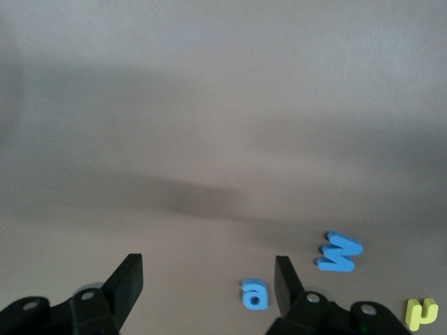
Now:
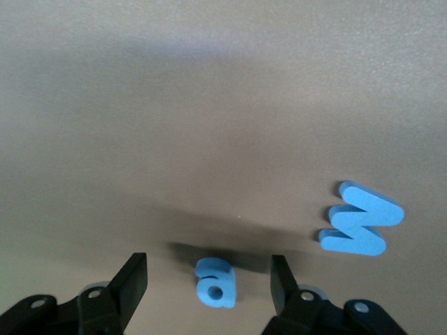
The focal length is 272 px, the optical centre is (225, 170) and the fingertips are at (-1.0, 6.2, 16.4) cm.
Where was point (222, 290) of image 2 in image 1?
[259, 299]
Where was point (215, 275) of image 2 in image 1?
[255, 289]
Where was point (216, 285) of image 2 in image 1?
[256, 295]
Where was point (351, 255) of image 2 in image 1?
[336, 272]
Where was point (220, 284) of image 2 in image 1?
[258, 295]
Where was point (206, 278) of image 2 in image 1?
[249, 291]
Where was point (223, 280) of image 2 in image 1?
[261, 293]
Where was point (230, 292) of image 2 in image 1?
[265, 300]
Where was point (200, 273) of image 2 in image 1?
[246, 288]
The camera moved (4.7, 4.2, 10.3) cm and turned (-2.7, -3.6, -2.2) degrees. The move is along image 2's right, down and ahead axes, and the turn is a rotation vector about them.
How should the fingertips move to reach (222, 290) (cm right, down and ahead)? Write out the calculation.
Same point in image 1: (259, 299)
Lens distortion: small
Corrected for the turn = (259, 299) rotated by (2.7, 3.6, 2.2) degrees = (271, 286)
Shift in x = 271 - 222 = 49 px
Pixels from centre = 271 - 225 = 46 px
Depth = (focal length * move right - pixels from centre * move ahead) / shift = (272 * 4.7 - 46 * 10.3) / 49 = (1278.4 - 473.8) / 49 = 804.6 / 49 = 16.4 cm
Right of the camera = (x - centre x) * depth / focal length = (222 - 225) * 16.4 / 272 = -0.2 cm
Down from the camera = (y - centre y) * depth / focal length = (290 - 170) * 16.4 / 272 = 7.2 cm
From the fingertips = (right, down, depth) - fingertips = (-0.2, 7.2, 16.4) - (-1.0, 6.2, 16.4) = (0.8, 1.0, 0.0) cm
If I closed now, would that point be between the fingertips? maybe
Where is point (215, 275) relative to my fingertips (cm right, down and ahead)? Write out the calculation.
Same point in image 1: (255, 289)
Lens distortion: small
Corrected for the turn = (255, 289) rotated by (2.7, 3.6, 2.2) degrees = (267, 276)
Shift in x = 267 - 215 = 52 px
Pixels from centre = 267 - 225 = 42 px
Depth = (focal length * move right - pixels from centre * move ahead) / shift = (272 * 4.7 - 42 * 10.3) / 52 = (1278.4 - 432.6) / 52 = 845.8 / 52 = 16.3 cm
Right of the camera = (x - centre x) * depth / focal length = (215 - 225) * 16.3 / 272 = -0.6 cm
Down from the camera = (y - centre y) * depth / focal length = (275 - 170) * 16.3 / 272 = 6.3 cm
From the fingertips = (right, down, depth) - fingertips = (-0.6, 6.3, 16.3) - (-1.0, 6.2, 16.4) = (0.4, 0.1, -0.1) cm
If I closed now, would that point be between the fingertips? yes
